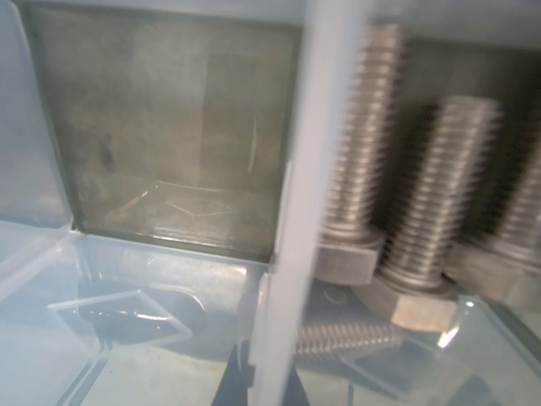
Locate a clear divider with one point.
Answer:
[299, 174]

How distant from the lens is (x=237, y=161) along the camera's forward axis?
0.238 feet

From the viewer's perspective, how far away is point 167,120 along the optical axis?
0.07 m

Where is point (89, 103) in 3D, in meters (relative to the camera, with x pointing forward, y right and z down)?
(0.069, -0.053, -0.027)

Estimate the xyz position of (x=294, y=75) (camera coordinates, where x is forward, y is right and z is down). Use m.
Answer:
(0.063, 0.006, -0.030)

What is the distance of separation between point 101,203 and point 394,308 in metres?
0.10

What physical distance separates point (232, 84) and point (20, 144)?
71 millimetres

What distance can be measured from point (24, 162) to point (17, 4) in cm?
4.2

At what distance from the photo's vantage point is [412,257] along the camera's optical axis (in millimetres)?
63

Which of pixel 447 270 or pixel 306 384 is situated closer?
pixel 447 270

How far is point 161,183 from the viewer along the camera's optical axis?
3.03 inches

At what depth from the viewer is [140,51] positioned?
6.3cm

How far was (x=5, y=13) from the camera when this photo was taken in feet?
0.20

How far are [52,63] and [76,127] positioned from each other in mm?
16

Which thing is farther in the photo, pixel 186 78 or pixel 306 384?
pixel 306 384

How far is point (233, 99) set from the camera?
66mm

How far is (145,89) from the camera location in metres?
0.07
